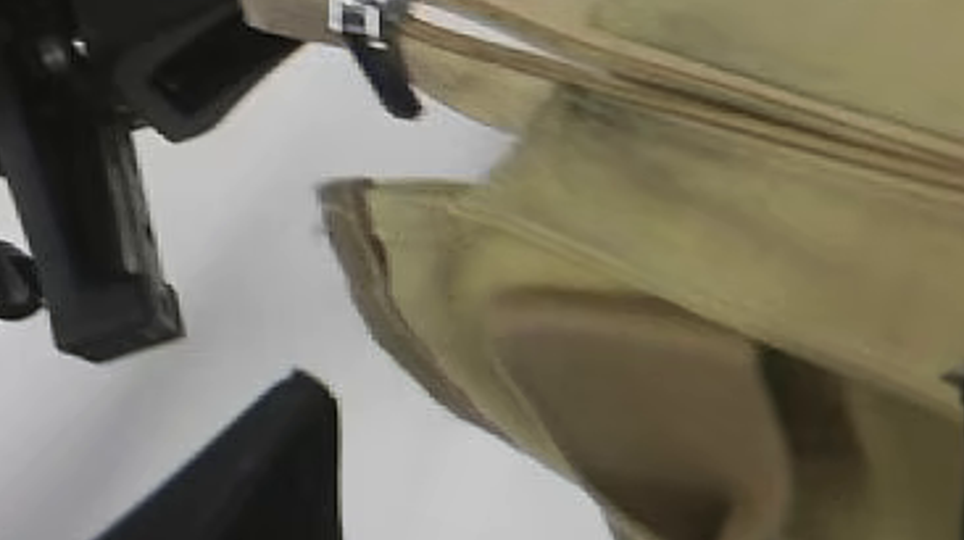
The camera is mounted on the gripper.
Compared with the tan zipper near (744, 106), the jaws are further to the left in the image.
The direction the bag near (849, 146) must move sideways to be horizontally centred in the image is left.
